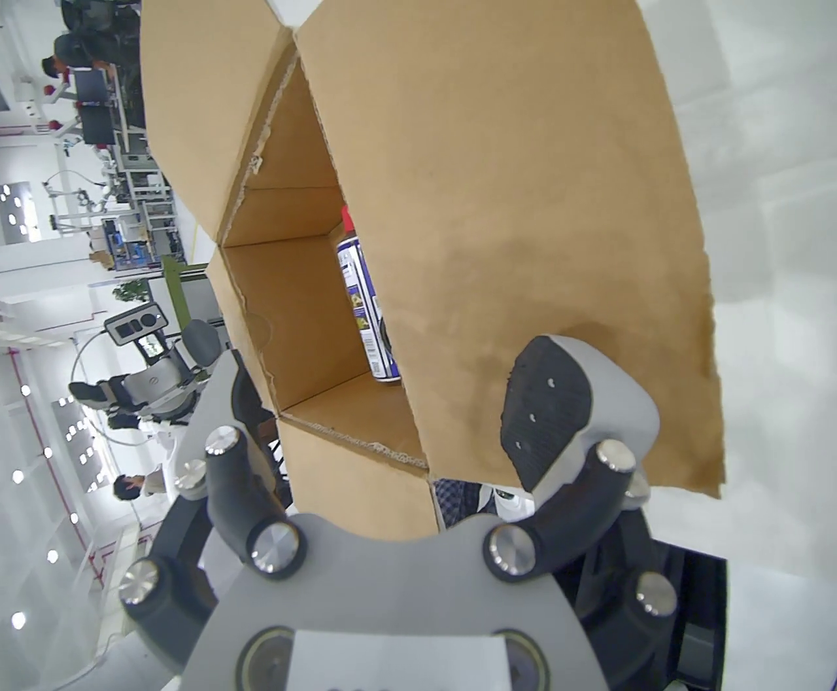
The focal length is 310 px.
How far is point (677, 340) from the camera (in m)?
0.093
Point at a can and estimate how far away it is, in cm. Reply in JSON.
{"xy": [365, 307], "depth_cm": 33.5}
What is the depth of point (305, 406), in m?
0.396
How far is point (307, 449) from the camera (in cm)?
32.0
